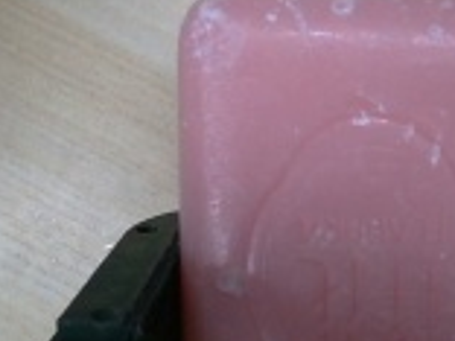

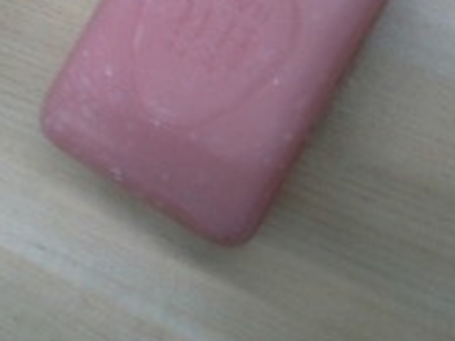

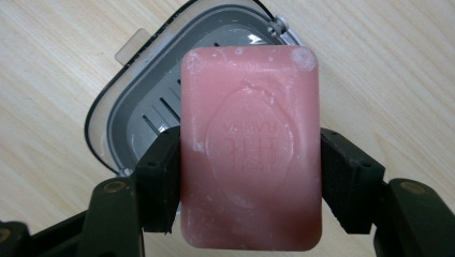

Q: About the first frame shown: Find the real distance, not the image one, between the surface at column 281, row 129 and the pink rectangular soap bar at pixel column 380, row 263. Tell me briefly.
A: roughly 21 mm
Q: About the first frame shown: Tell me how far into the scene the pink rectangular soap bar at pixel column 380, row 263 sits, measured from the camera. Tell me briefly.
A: Roughly 76 mm from the viewpoint.
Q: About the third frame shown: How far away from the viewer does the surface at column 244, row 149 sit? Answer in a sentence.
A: I'd estimate 81 mm.
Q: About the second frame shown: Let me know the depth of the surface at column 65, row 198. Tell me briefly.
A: 153 mm, roughly.
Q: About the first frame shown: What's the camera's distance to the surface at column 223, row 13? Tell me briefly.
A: Roughly 80 mm from the viewpoint.
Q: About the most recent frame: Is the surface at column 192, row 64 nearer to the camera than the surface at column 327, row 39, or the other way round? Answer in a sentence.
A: The surface at column 192, row 64 is closer to the camera.
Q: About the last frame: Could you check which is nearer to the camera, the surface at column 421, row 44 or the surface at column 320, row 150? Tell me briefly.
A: Should be the surface at column 320, row 150.
